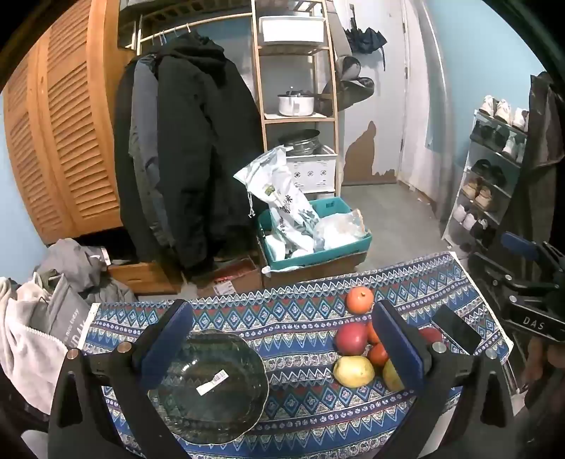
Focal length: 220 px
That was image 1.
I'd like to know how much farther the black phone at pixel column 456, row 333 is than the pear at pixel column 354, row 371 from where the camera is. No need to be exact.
Depth difference is 0.05 metres.
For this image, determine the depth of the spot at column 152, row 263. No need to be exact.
Approximately 0.81 metres.
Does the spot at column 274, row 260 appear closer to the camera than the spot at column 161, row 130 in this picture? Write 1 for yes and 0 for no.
0
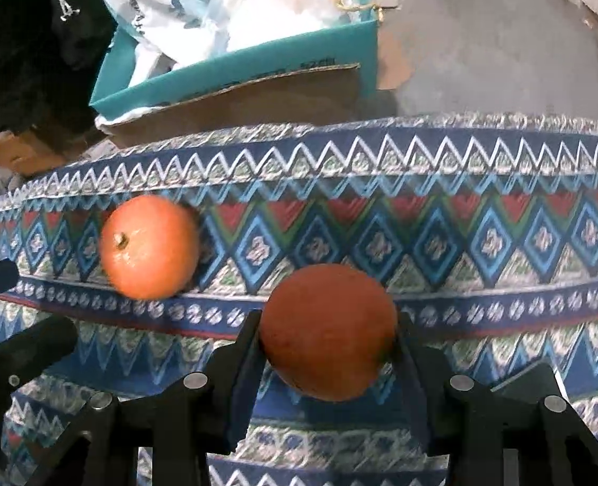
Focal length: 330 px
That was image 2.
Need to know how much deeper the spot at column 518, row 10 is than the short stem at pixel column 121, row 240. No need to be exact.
Approximately 0.58 metres.
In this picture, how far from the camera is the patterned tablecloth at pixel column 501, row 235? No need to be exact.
I'd estimate 0.17 metres.
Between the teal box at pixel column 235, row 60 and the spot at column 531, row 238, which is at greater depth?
That's the teal box at pixel column 235, row 60.
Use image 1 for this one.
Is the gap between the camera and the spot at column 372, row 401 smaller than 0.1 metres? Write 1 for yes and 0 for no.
0
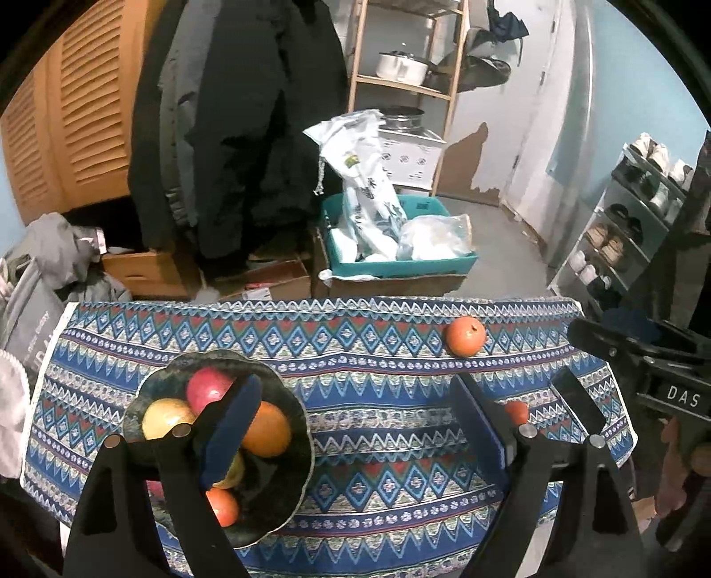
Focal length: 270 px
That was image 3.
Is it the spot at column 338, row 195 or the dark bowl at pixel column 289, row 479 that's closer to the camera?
Looks like the dark bowl at pixel column 289, row 479.
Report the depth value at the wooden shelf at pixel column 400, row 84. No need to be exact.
0.56 metres from the camera.
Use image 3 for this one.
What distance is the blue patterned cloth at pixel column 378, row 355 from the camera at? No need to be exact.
Somewhere near 0.37 metres.
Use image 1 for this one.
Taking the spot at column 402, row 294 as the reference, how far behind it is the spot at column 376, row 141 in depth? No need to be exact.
Approximately 1.09 metres.
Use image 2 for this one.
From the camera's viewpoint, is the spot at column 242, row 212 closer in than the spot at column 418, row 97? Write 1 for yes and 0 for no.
1
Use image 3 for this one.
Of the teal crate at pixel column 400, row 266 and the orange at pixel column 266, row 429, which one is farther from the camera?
The teal crate, by depth.
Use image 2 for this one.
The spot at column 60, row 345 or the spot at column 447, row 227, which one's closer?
Closer: the spot at column 60, row 345
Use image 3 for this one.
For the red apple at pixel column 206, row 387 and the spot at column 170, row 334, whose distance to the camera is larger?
I'd go with the spot at column 170, row 334.
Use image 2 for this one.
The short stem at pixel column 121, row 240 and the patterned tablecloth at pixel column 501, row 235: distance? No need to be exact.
About 0.22 metres, straight-line.
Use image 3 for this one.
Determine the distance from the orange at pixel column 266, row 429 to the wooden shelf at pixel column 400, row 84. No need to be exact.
Roughly 0.81 metres.
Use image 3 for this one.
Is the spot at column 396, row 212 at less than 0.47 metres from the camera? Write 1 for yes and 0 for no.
0
